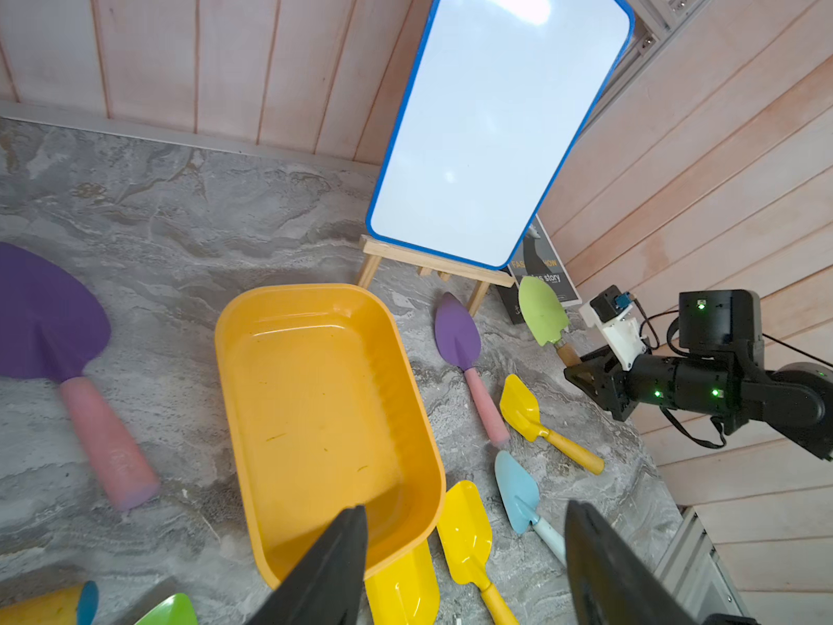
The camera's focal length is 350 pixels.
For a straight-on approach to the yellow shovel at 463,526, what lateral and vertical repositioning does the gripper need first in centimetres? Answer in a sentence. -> Aiming the tool tip at the yellow shovel at 463,526 without moving forward requires 0.3 centimetres left and 27.5 centimetres down.
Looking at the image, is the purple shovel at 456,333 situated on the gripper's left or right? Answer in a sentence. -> To bring the tool in line with the purple shovel at 456,333, nudge it left.
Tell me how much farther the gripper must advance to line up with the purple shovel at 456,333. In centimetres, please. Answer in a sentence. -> The fingertips would draw level with the purple shovel at 456,333 after a forward move of 38.5 centimetres.
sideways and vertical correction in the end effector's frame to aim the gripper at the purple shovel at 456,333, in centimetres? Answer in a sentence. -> It's 1.4 centimetres left and 15.9 centimetres down in the gripper's frame.
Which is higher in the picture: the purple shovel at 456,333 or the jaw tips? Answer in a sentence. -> In the picture, the purple shovel at 456,333 appears higher than the jaw tips.
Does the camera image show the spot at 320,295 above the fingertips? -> Yes.
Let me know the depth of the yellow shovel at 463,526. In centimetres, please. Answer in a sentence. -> The distance from the camera to the yellow shovel at 463,526 is 38.4 centimetres.
